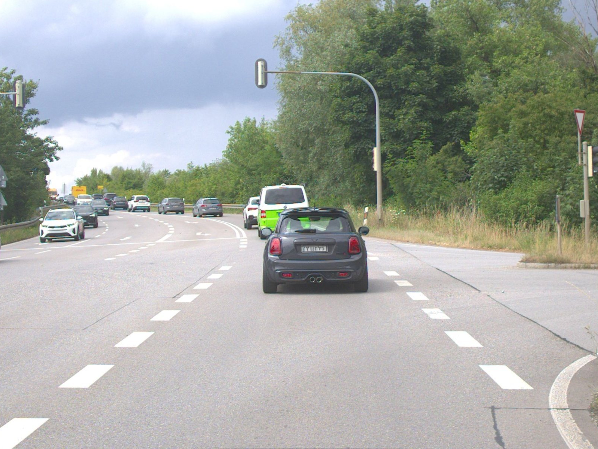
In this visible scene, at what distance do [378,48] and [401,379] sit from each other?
50184 mm

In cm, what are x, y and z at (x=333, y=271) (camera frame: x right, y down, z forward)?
(53, 73, 1997)

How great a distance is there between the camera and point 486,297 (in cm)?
1995

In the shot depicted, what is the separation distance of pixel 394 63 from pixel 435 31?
288cm

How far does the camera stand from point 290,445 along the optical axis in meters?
8.27

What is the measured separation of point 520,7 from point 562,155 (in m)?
26.8

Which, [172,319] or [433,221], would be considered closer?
[172,319]

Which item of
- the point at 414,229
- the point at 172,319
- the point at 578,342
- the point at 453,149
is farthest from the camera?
the point at 453,149

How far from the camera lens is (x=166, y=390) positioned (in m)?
10.5

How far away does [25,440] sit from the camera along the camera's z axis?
27.2 feet

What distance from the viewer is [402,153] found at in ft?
189

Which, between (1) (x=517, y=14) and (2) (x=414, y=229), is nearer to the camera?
(2) (x=414, y=229)

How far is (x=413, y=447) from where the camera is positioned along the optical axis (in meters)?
8.18

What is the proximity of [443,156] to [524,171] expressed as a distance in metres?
10.3

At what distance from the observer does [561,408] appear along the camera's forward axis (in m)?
9.63

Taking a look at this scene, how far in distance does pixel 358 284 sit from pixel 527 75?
39.0 metres

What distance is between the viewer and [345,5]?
71.9m

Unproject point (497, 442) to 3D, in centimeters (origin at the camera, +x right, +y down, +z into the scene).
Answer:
(129, 140, 831)

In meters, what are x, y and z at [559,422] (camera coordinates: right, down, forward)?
(1.83, 1.38, 9.01)

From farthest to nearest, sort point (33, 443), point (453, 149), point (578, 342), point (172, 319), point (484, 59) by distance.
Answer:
point (484, 59) > point (453, 149) > point (172, 319) > point (578, 342) > point (33, 443)

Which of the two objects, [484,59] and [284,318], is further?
[484,59]

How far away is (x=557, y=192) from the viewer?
38.8 meters

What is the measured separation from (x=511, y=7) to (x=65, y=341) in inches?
2411
